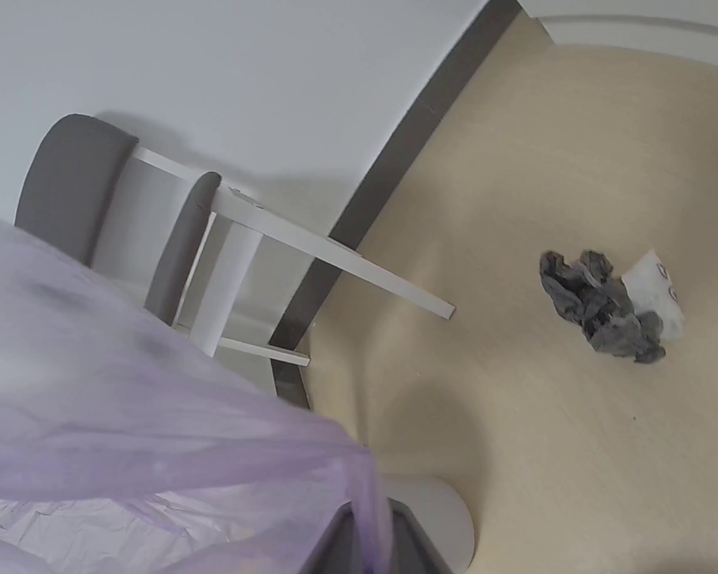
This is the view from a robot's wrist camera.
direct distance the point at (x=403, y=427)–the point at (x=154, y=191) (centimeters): 73.6
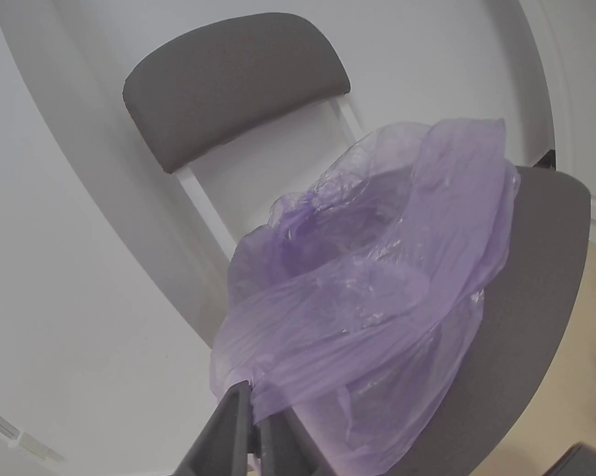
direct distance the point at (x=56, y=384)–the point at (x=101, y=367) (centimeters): 11.6
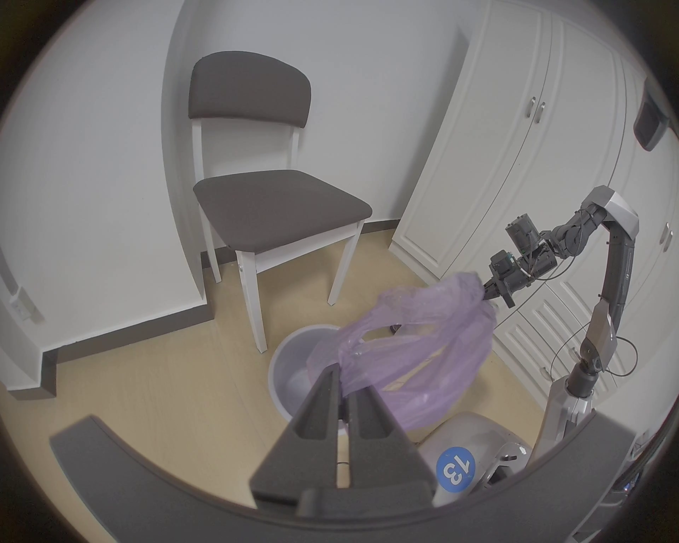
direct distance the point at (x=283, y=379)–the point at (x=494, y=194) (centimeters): 103.7
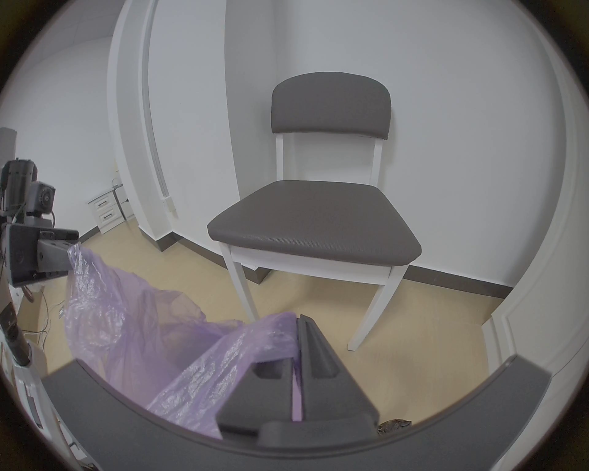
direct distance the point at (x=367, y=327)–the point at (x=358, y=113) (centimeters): 60.4
